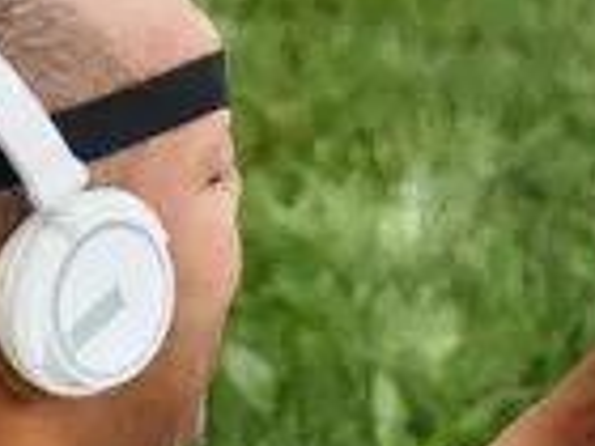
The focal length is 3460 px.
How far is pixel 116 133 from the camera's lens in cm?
255

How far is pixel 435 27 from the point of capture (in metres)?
5.96

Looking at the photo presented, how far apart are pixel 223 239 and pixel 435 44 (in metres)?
3.23

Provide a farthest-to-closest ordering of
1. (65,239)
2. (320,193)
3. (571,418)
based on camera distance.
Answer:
(320,193)
(571,418)
(65,239)

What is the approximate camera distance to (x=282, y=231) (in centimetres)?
532

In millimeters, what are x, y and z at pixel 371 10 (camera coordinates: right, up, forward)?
(130, 372, 6065)

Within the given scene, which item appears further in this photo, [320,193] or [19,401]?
[320,193]

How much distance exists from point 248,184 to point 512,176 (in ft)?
1.40

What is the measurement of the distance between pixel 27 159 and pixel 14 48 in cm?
12

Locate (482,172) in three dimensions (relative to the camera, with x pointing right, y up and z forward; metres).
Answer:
(0.29, 0.08, 5.46)

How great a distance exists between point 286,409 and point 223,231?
213cm

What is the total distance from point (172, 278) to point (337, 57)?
10.9 feet

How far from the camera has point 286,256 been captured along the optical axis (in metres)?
5.24

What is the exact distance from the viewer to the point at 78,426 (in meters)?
2.68

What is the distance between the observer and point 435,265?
17.0 ft

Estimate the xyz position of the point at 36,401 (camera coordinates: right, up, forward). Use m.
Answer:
(-0.20, -0.13, 2.61)

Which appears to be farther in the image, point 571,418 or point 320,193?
point 320,193

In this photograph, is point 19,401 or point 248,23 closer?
point 19,401

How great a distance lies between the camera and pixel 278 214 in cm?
537

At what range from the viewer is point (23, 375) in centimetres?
252

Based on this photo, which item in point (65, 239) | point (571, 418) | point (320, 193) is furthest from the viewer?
point (320, 193)

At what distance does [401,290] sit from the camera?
511 centimetres

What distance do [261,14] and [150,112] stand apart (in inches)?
139
